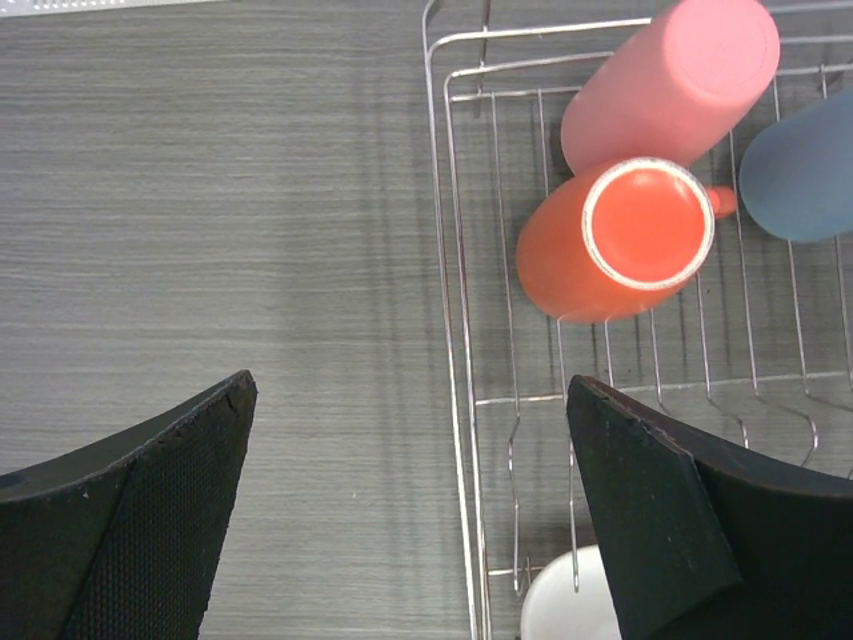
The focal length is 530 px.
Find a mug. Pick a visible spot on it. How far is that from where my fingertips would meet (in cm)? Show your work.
Where the fingertips would meet: pixel (416, 387), depth ~ 14.9 cm
Mug: pixel (620, 240), depth ~ 22.1 cm
Ahead = object depth - fingertip depth = 22.1 - 14.9 = 7.2 cm
Right of the fingertips ~ 8.5 cm
Down from the fingertips ~ -5.3 cm
Total distance = sqrt(ahead**2 + right**2 + down**2) = sqrt(7.2**2 + 8.5**2 + (-5.3)**2) = 12.3 cm
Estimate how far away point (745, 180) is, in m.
0.322
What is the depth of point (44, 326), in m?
0.355
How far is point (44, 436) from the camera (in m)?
0.355
